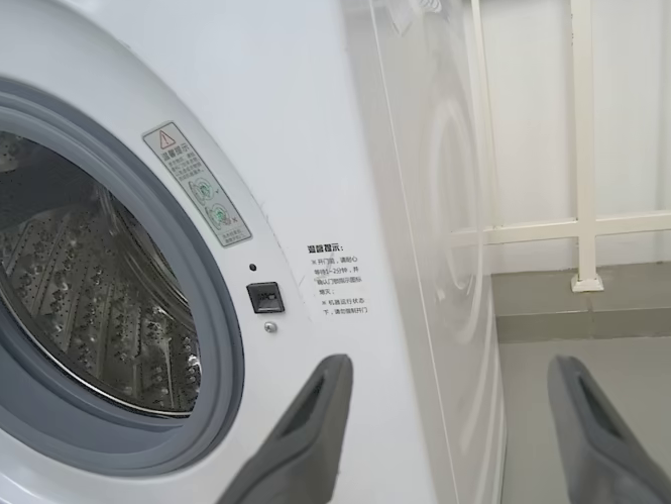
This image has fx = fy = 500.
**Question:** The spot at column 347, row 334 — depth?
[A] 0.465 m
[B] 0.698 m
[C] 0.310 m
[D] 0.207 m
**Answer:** C

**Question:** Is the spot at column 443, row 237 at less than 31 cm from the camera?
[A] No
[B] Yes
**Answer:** A

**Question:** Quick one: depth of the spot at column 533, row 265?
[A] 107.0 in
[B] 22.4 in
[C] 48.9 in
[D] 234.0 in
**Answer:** C

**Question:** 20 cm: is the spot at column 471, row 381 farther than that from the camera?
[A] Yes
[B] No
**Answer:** A

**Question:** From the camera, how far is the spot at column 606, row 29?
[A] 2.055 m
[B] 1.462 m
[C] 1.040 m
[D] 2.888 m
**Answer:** C

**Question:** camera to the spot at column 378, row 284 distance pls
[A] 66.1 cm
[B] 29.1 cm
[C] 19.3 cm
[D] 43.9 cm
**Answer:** B

